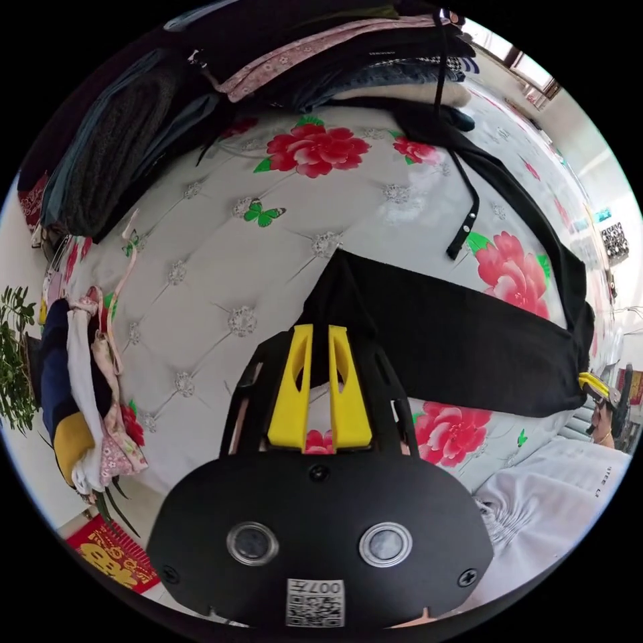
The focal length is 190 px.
Operator: Given 10cm, is the spot at (213, 216) nearer the camera than that? (Y/N)
Robot: N
Operator: depth from camera for the spot at (364, 163)
Robot: Around 19.1cm
Operator: What is the true 3D distance from the spot at (373, 429) to the spot at (399, 198)?
Robot: Around 24.3cm
